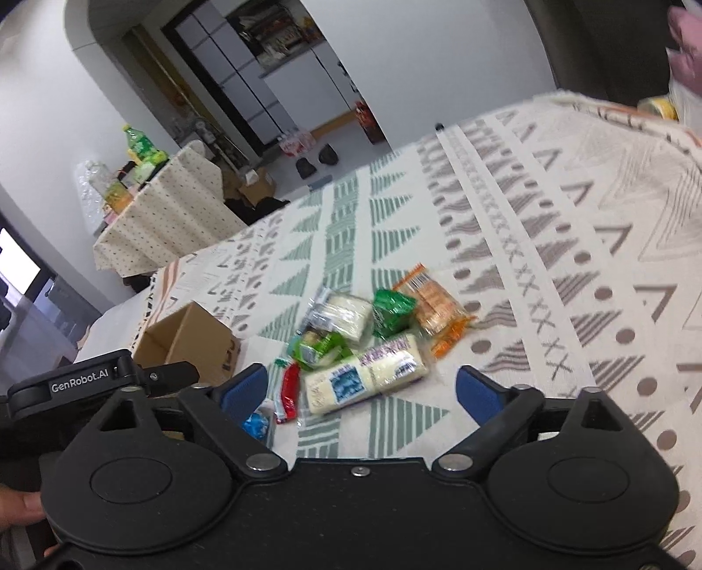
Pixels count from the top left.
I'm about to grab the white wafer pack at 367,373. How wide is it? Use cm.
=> 4.0 cm
